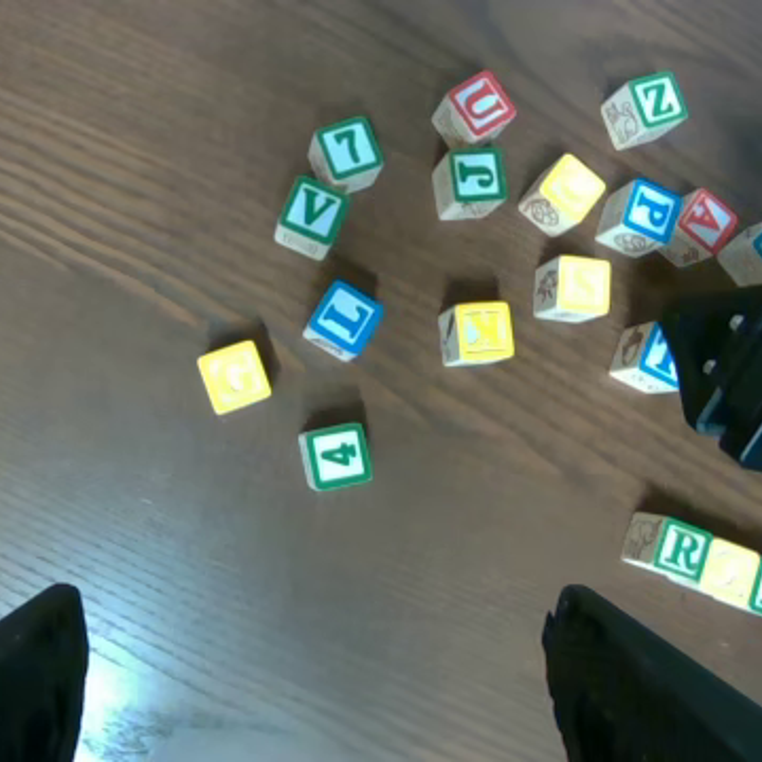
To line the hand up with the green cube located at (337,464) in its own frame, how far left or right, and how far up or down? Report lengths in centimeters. 1.3 centimetres right, 12.0 centimetres down.
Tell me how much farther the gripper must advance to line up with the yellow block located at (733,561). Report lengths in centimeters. 22.2 centimetres.
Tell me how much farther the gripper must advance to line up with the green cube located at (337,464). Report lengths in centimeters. 22.6 centimetres.
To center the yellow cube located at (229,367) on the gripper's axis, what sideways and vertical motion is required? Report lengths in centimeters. 4.1 centimetres left, 7.4 centimetres down.
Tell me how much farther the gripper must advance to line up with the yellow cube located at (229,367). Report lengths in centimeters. 24.5 centimetres.
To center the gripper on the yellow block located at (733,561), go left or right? Right.
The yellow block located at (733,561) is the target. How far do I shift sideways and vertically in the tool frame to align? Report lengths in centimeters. 23.1 centimetres right, 18.0 centimetres down.
